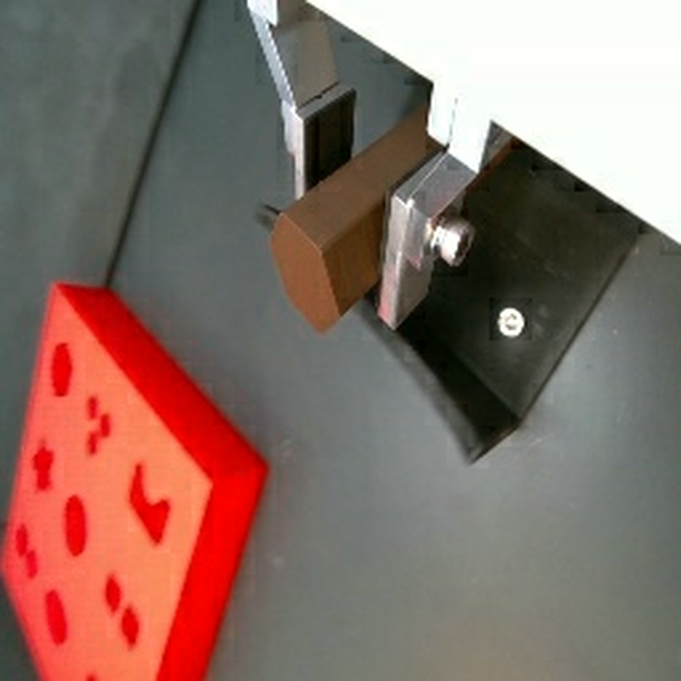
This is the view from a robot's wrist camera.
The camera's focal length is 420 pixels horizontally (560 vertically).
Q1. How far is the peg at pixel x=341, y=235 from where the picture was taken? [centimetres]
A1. 11.8 centimeters.

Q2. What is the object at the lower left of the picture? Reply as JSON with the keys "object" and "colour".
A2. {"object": "board with shaped cutouts", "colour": "red"}

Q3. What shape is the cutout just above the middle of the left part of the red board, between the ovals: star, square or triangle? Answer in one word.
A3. Star

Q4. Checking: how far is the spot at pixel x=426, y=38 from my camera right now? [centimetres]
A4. 8.0 centimeters.

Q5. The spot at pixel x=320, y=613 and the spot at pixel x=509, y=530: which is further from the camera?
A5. The spot at pixel x=320, y=613.

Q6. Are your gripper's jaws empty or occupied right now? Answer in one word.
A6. Occupied

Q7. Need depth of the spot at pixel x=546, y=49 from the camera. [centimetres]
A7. 6.5 centimeters.

